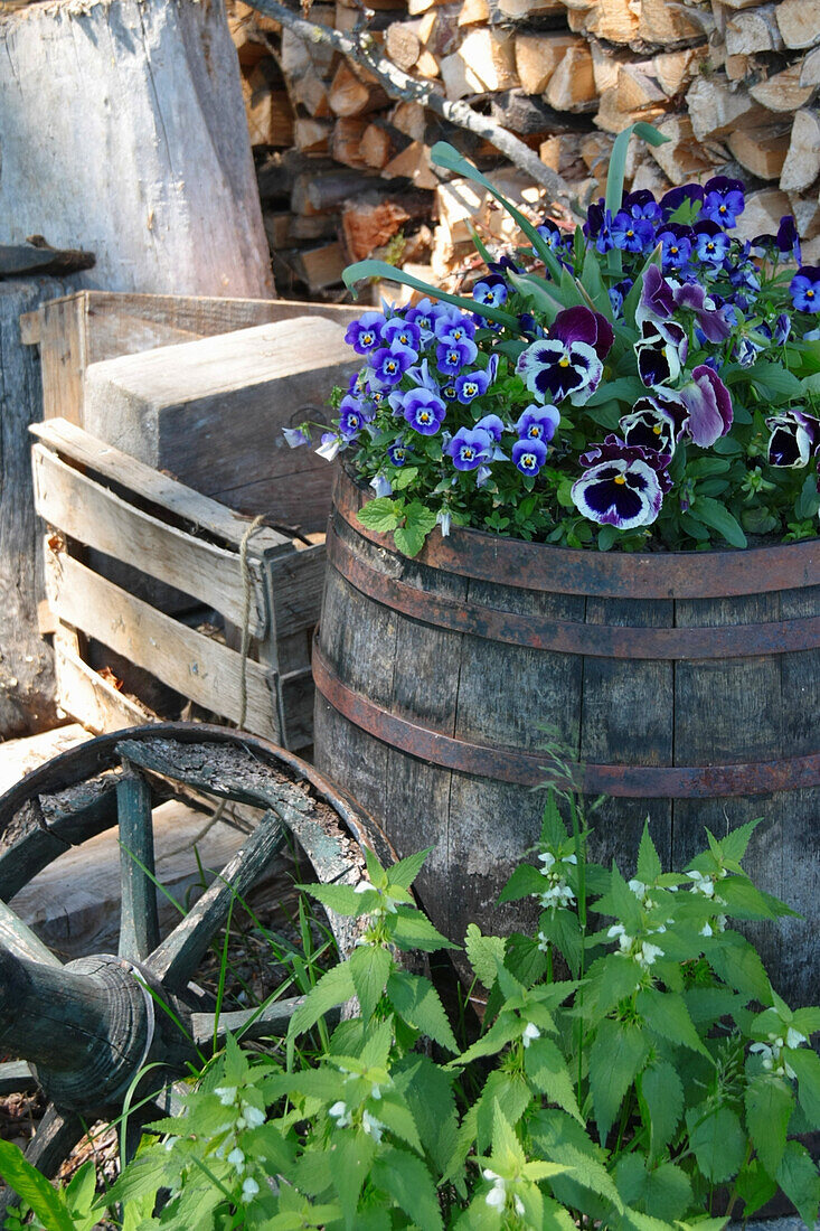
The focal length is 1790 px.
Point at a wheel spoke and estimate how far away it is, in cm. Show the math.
Pixel: (137, 868)
Endpoints: (126, 764), (139, 957)
Size in pixels = sqrt((139 - 126)^2 + (957 - 764)^2) = 193 px
Actual size: about 20.3 cm
Depth = focal length * actual size / size in pixels = 1790 * 20.3 / 193 = 188.3 cm
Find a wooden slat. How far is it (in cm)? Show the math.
Pixel: (154, 485)
Endpoints: (36, 423), (290, 550)
Size in pixels = sqrt((290 - 36)^2 + (550 - 423)^2) = 284 px
Actual size: about 34.0 cm
Depth = focal length * actual size / size in pixels = 1790 * 34.0 / 284 = 214.3 cm
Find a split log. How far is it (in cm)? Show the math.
Pixel: (722, 109)
Endpoints: (686, 102), (770, 118)
Size in pixels = sqrt((770 - 686)^2 + (118 - 102)^2) = 86 px
Actual size: about 12.4 cm
Depth = focal length * actual size / size in pixels = 1790 * 12.4 / 86 = 258.1 cm
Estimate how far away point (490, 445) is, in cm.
163.2
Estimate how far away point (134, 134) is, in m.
2.502
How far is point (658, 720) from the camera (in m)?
1.626
